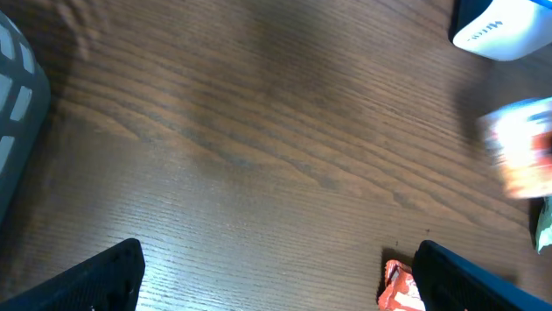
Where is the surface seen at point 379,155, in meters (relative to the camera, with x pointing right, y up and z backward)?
(0.103, 0.000, -0.282)

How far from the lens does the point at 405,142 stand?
0.290m

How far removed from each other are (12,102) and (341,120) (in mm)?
243

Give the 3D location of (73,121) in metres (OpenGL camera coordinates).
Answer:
(-0.160, 0.027, -0.223)

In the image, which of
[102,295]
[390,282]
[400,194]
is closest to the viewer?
[102,295]

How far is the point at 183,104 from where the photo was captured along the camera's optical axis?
24.3cm

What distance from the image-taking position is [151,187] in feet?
0.765

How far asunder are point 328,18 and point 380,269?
9.86 inches

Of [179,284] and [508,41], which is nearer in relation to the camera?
[179,284]

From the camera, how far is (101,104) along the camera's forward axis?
0.749 feet

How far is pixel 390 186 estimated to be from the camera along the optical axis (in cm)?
28.3

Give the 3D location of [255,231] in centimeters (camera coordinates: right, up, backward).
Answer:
(-1.8, -6.7, -25.1)

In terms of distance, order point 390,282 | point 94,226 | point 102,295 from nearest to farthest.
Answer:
1. point 102,295
2. point 94,226
3. point 390,282

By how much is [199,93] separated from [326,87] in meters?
0.119

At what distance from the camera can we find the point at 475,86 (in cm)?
31.5

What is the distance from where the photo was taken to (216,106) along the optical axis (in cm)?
24.9

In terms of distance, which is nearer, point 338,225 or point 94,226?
point 94,226

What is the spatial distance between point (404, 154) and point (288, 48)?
0.157 metres

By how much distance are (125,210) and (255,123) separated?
12.9 centimetres

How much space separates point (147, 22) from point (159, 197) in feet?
0.487

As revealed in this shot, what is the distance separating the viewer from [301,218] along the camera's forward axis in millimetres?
261

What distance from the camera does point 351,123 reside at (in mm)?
277
